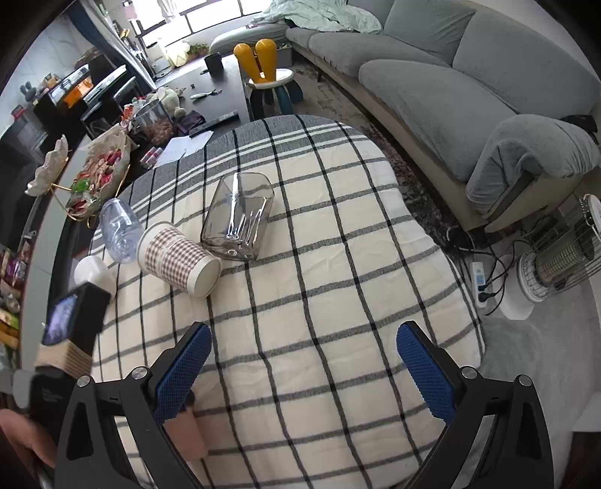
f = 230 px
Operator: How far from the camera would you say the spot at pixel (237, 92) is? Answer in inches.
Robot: 25.9
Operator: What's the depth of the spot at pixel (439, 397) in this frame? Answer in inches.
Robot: 2.5
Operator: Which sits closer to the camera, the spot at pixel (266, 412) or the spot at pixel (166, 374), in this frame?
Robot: spot at pixel (166, 374)
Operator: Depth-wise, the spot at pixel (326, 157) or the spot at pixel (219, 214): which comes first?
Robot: spot at pixel (219, 214)
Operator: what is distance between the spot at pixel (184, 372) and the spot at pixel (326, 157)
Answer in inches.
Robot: 12.9
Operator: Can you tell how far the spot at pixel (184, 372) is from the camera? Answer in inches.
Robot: 3.0
